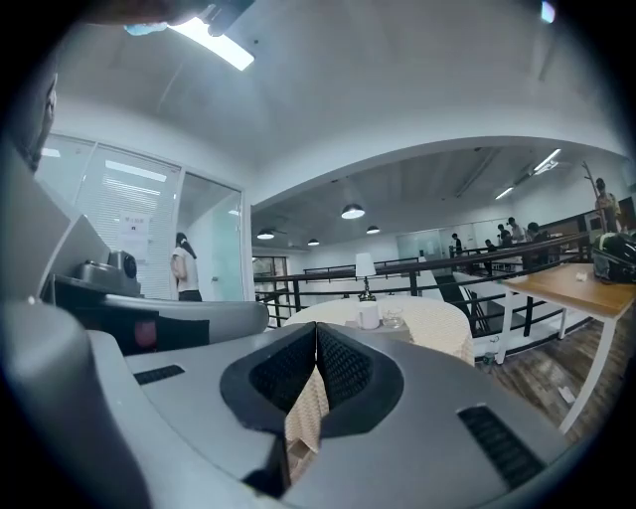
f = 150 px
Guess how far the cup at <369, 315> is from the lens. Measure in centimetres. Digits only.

48.9

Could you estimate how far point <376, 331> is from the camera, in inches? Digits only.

18.3

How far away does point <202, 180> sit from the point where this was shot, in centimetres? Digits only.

147.7

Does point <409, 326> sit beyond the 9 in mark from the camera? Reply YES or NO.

YES

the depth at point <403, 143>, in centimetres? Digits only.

118.5

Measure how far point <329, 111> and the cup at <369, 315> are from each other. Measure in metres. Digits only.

2.480

